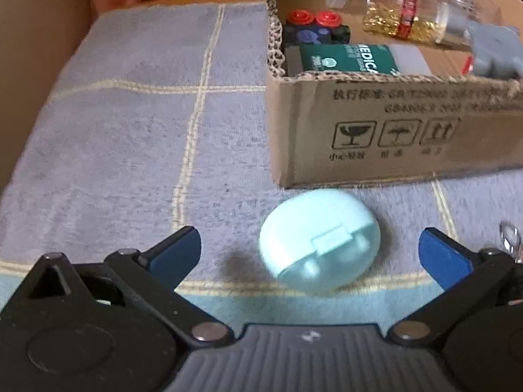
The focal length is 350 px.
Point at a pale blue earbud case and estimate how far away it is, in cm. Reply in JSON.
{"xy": [320, 239], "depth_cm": 15.5}
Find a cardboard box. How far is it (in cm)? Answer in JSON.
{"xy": [336, 127], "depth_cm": 16.2}
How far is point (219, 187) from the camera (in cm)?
19.4
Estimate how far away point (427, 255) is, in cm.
12.6
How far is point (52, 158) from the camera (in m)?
0.19
